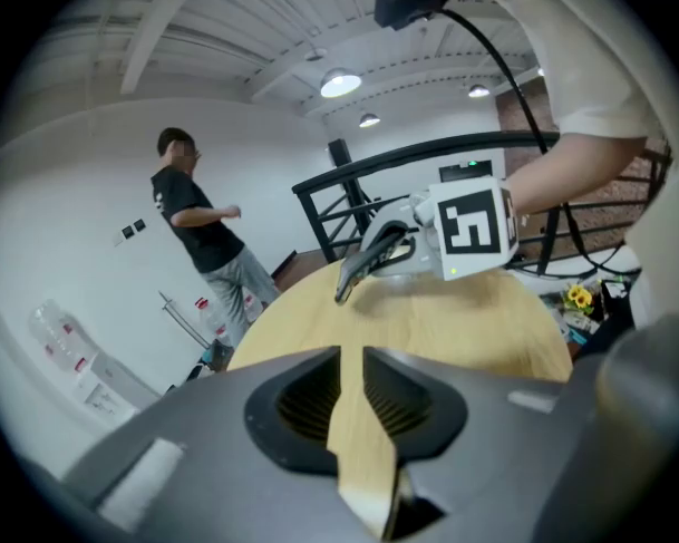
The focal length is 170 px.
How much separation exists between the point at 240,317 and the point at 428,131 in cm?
599.4

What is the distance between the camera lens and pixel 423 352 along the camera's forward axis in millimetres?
198

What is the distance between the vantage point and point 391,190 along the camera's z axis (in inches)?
189.75

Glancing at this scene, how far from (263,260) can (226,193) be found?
2.968 feet

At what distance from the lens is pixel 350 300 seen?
13.83 inches

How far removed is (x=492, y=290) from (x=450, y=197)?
204 millimetres

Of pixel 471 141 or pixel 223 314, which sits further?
pixel 223 314

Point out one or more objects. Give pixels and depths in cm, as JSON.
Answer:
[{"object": "table", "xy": [457, 321], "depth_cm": 21.0}, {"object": "calculator", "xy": [359, 268], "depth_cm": 21.9}, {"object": "person", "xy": [205, 244], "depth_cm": 76.0}]

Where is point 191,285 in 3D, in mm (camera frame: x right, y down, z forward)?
(-1321, 135, 1230)

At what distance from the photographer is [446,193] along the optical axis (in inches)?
4.79

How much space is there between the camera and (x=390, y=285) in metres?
0.337

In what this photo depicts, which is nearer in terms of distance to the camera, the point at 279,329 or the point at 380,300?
the point at 380,300

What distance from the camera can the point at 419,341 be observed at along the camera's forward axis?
21.4cm

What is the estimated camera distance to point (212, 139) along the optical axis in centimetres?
131.6

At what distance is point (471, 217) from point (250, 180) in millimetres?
2435

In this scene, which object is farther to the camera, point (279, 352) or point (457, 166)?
point (457, 166)

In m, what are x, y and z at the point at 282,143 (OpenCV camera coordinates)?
(-0.992, -2.193, 2.395)

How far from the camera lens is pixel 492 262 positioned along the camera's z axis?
0.349 ft
